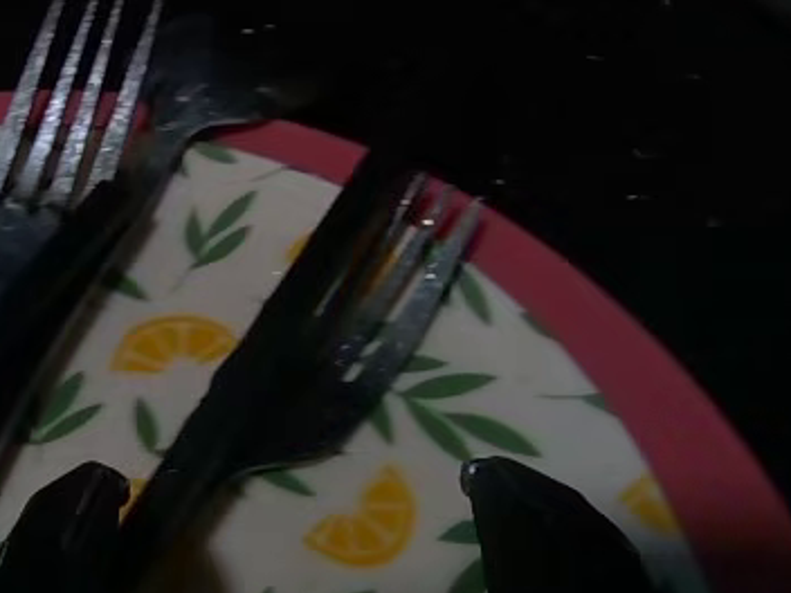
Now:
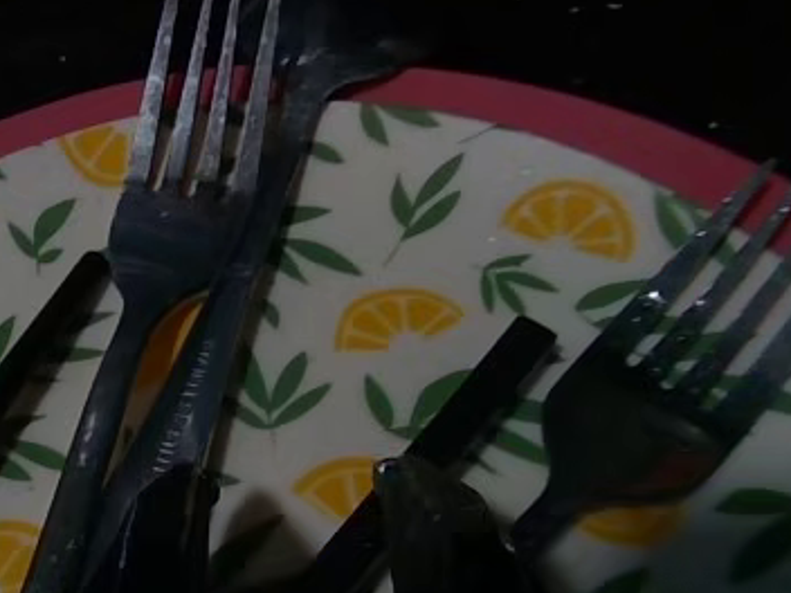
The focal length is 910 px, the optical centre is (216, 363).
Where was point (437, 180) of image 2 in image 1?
[229, 214]
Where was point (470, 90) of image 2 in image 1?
[270, 131]
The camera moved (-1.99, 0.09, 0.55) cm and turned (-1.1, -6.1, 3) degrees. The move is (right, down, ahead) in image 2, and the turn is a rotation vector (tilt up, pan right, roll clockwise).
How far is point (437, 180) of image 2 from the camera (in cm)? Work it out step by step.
Match in image 1: (229, 214)
Lens distortion: small
Corrected for the turn = (229, 214) rotated by (1.1, 6.1, -3) degrees = (318, 192)
Disparity in x = 318 − 437 = -119 px
Pixels from centre = 318 − 216 = 102 px
Depth = (focal length × move right − pixels from centre × move ahead) / disparity = (910 × (-1.99) − 102 × 0.55) / (-119) = (-1810.9 − 56.1) / (-119) = -1867 / (-119) = 15.7 cm
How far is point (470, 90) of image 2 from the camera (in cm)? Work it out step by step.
Match in image 1: (270, 131)
Lens distortion: small
Corrected for the turn = (270, 131) rotated by (1.1, 6.1, -3) degrees = (356, 104)
Disparity in x = 356 − 470 = -114 px
Pixels from centre = 356 − 216 = 140 px
Depth = (focal length × move right − pixels from centre × move ahead) / disparity = (910 × (-1.99) − 140 × 0.55) / (-114) = (-1810.9 − 77) / (-114) = -1887.9 / (-114) = 16.6 cm
